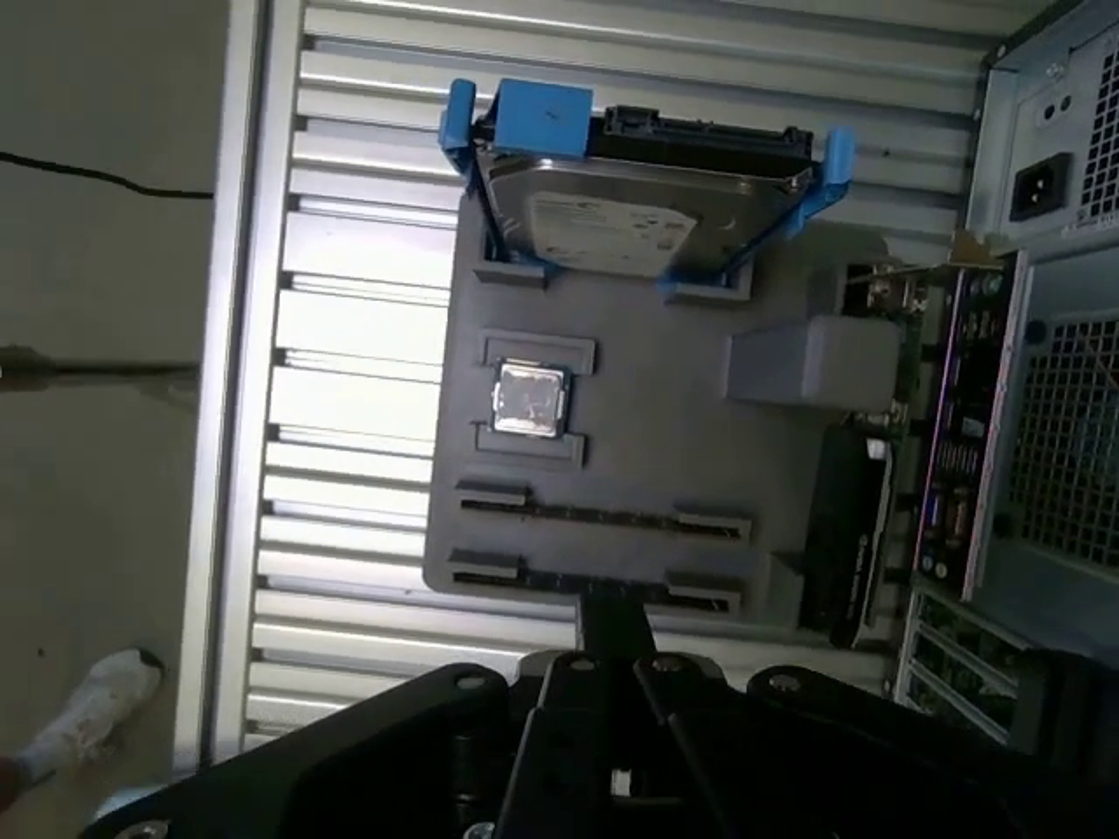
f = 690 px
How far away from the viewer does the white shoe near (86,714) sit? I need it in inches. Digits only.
43.1
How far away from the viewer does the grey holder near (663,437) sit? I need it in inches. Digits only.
13.8
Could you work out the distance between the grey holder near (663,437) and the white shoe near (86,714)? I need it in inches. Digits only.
46.9
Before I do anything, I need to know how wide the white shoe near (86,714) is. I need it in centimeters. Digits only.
8.8
